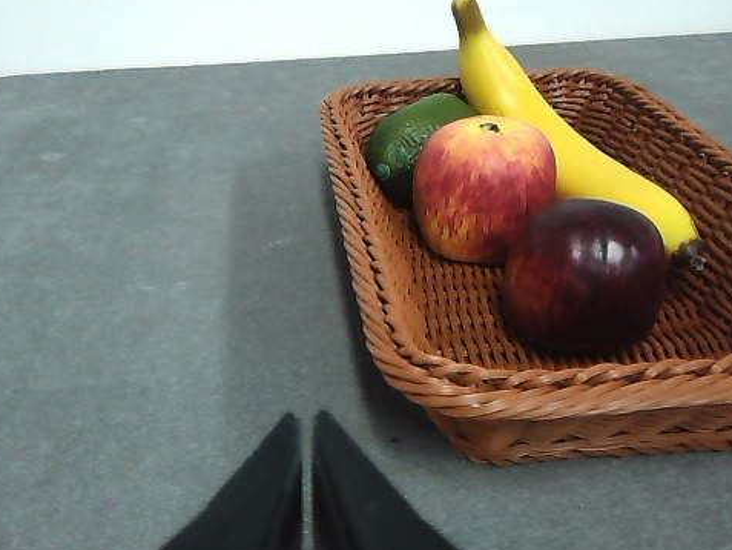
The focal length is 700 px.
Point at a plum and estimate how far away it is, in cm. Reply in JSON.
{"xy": [583, 274], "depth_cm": 26.6}
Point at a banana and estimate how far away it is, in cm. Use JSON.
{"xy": [567, 132], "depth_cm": 38.1}
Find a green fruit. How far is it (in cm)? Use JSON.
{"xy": [412, 142], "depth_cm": 38.4}
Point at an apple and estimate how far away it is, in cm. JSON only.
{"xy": [484, 186], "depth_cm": 32.2}
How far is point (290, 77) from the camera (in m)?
0.66
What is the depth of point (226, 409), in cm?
29.2
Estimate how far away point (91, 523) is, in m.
0.25
